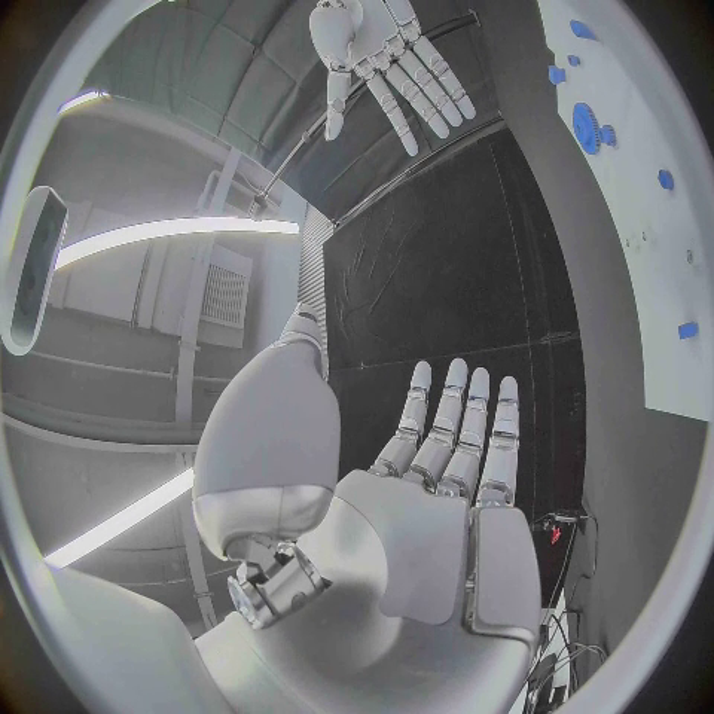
In this image, the depth of the point at (185, 283) is roughly 1.46 m.
The point at (264, 250) has a depth from the camera of 2.20 m.
In the real scene, the point at (356, 173) and the point at (354, 432) are separated by 1.35 m, point to point.
Measured point to point, the point at (264, 250) and the point at (185, 283) are 1.01 m apart.
